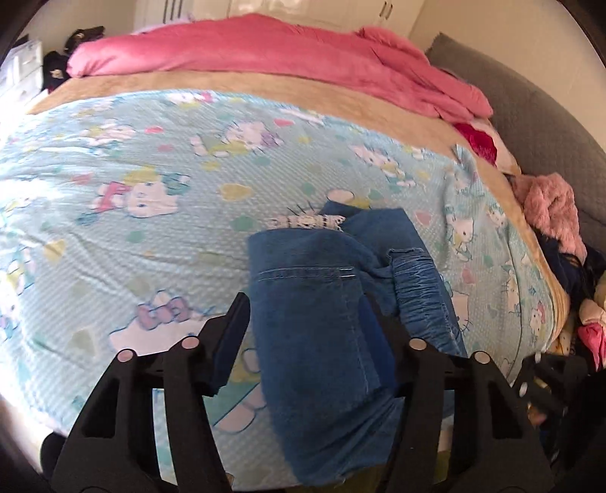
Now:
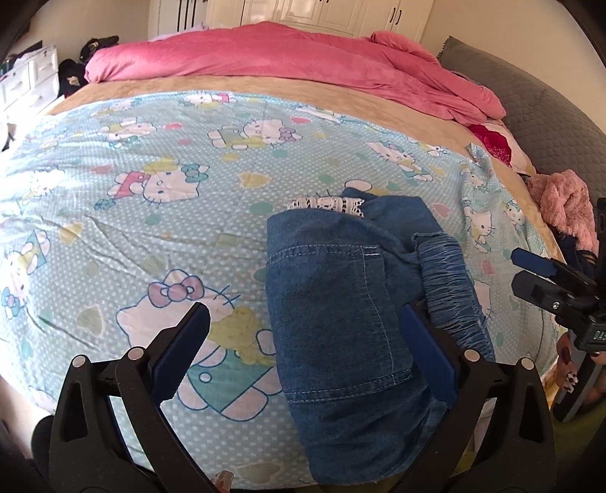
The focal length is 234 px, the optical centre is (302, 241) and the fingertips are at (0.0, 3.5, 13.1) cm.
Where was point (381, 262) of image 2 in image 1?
[357, 282]
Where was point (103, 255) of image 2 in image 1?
[89, 275]
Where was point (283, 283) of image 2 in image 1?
[265, 305]
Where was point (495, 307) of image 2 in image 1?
[472, 317]
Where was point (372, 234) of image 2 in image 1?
[350, 250]
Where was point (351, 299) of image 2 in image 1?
[329, 321]
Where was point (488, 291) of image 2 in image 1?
[466, 301]
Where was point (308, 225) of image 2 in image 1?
[288, 246]
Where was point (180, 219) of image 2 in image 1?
[162, 236]
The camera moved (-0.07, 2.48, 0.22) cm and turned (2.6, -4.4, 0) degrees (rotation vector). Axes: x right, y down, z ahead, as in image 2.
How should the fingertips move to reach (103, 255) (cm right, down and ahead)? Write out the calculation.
In image 1: (89, 275)
Lens distortion: too large to triangulate
Estimated depth ≈ 15.3 cm
Right of the camera ≈ -18.0 cm
Down from the camera ≈ 1.2 cm
Offset = (right, down, depth) - fingertips = (-18.0, 1.2, 15.3) - (0.0, 3.5, 13.1) = (-18.0, -2.3, 2.2) cm
Between the fingers? no
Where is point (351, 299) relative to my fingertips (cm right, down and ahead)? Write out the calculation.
In image 1: (329, 321)
Lens distortion: too large to triangulate
Estimated depth ≈ 13.6 cm
Right of the camera = (x - centre x) × depth / focal length = (351 - 302) × 13.6 / 234 = 2.8 cm
Down from the camera = (y - centre y) × depth / focal length = (299 - 241) × 13.6 / 234 = 3.4 cm
Offset = (right, down, depth) - fingertips = (2.8, 3.4, 13.6) - (0.0, 3.5, 13.1) = (2.8, -0.1, 0.5) cm
Between the fingers? maybe
